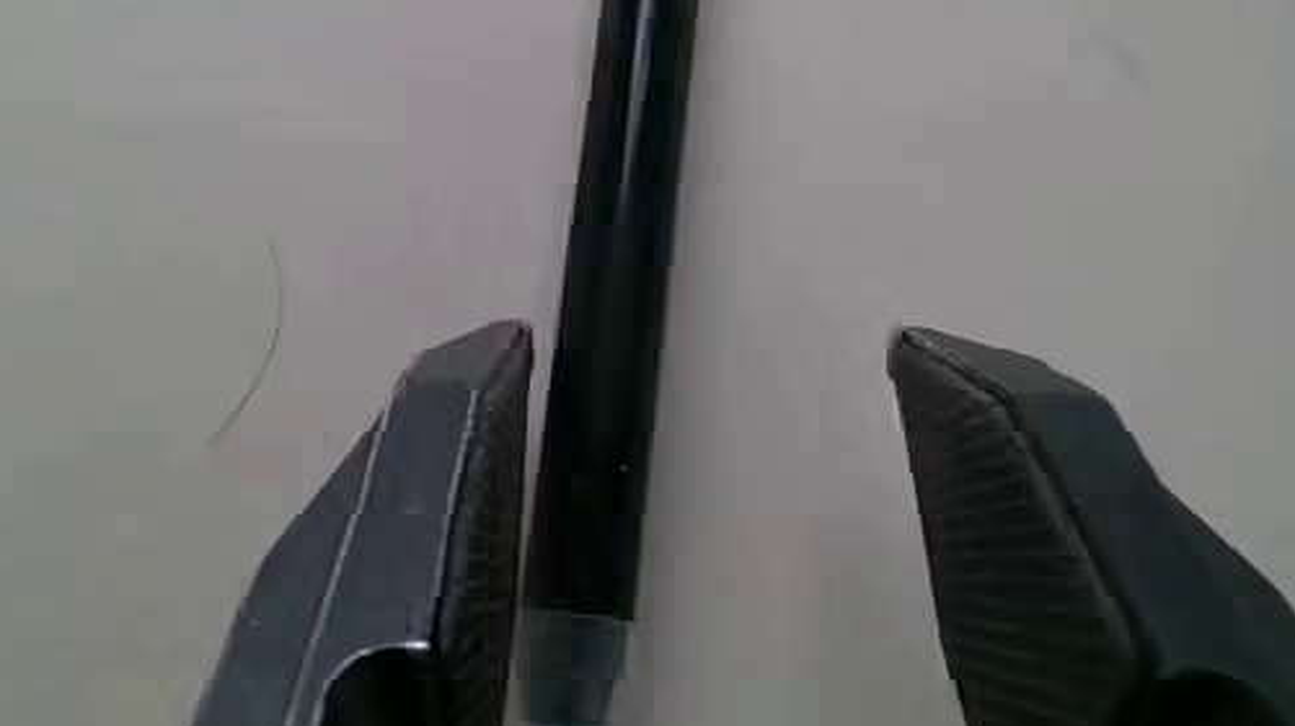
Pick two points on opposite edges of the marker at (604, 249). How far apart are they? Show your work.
Actual span ~ 1.1 cm
Endpoints: (568, 246), (670, 257)
Span in the image = sqrt((670 - 568)**2 + (257 - 246)**2) = 103 px
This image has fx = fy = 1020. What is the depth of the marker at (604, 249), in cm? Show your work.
Distance from the camera = focal length * actual span / span in the image = 1020 * 1.1 / 103 = 10.9 cm
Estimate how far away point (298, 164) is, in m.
0.12
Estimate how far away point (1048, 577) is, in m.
0.07
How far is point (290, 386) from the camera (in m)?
0.11
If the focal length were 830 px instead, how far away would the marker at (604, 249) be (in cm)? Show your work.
Distance from the camera = focal length * actual span / span in the image = 830 * 1.1 / 103 = 8.9 cm
